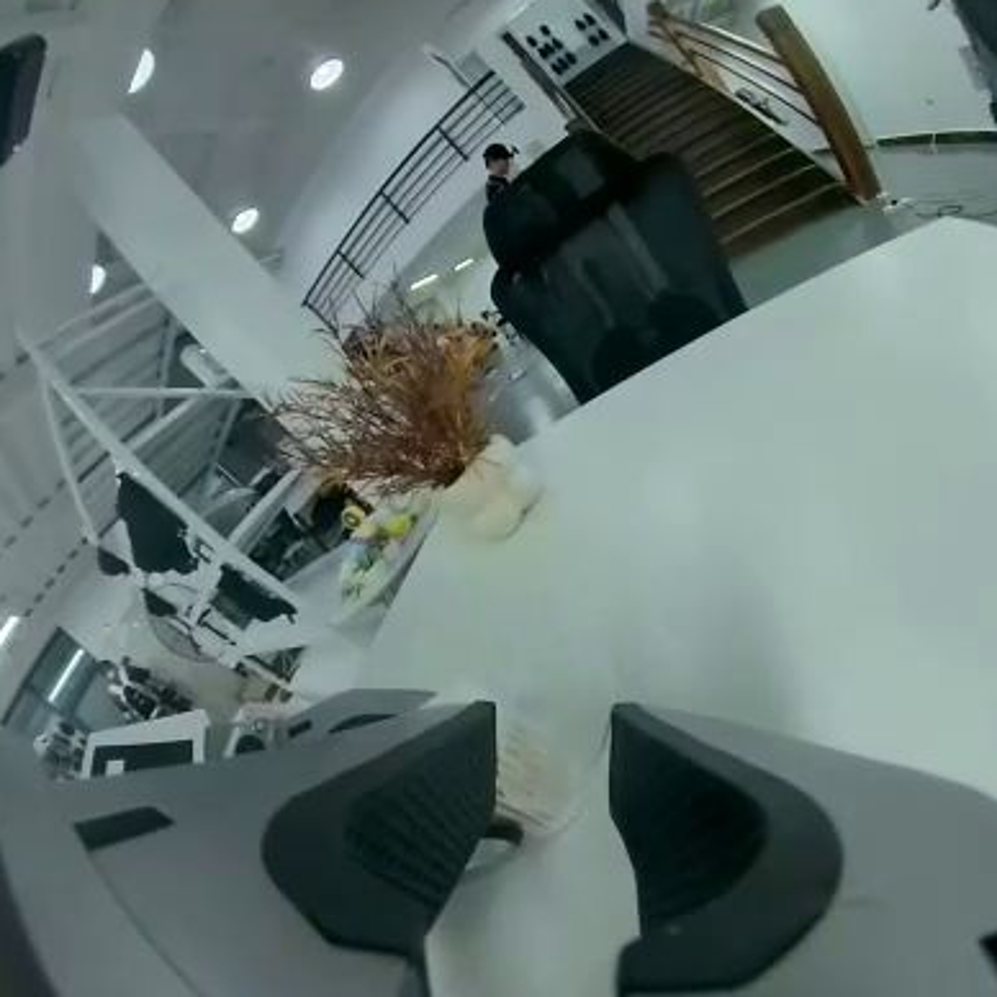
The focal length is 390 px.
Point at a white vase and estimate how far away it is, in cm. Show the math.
Pixel: (492, 502)
Edges: (466, 524), (522, 465)
Size in pixels = sqrt((522 - 466)^2 + (524 - 465)^2) = 81 px
Real size ≈ 8.3 cm
Depth = focal length * real size / size in pixels = 390 * 8.3 / 81 = 40.0 cm
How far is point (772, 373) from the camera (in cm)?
30.4
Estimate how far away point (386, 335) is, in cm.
26.4
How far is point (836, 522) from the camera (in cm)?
18.5
